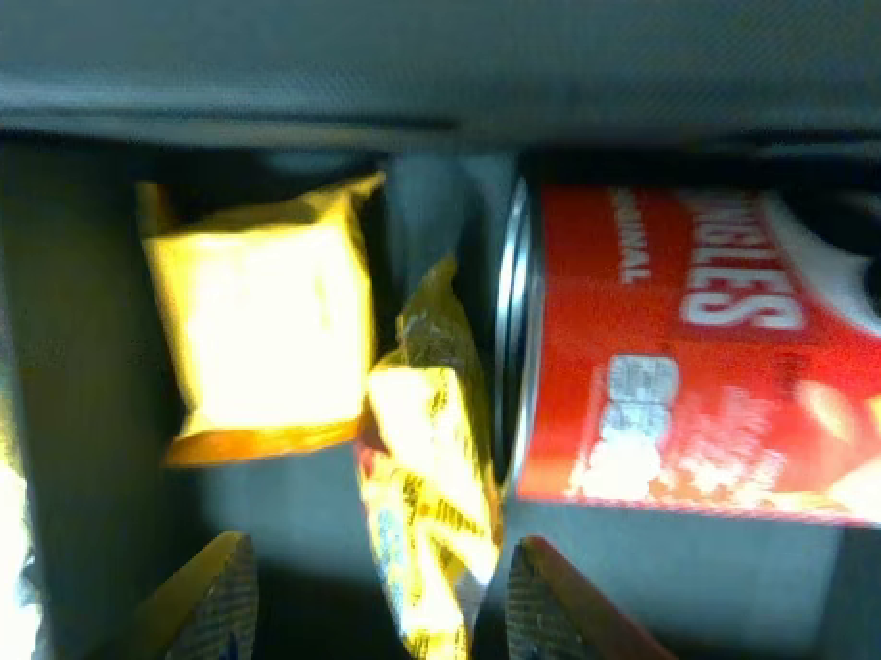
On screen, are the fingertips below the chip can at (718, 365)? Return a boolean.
True
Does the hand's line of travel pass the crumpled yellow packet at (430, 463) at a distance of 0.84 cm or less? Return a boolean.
False
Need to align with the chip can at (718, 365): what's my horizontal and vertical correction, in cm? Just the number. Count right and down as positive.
(5.6, -2.6)
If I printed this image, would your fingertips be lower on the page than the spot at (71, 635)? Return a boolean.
False
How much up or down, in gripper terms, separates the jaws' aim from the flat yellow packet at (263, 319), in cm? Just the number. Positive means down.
-1.3
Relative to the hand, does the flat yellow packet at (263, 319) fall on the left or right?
left
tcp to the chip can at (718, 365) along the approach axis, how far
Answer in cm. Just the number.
1.7
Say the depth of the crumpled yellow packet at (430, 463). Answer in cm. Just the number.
14.1
